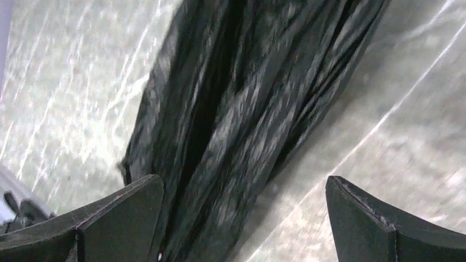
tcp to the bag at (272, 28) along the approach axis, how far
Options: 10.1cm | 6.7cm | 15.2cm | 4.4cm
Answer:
15.2cm
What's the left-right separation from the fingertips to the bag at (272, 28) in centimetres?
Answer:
1.8cm right.
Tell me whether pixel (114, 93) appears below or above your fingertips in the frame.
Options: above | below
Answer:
above
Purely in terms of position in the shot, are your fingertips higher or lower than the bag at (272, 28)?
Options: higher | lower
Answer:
lower
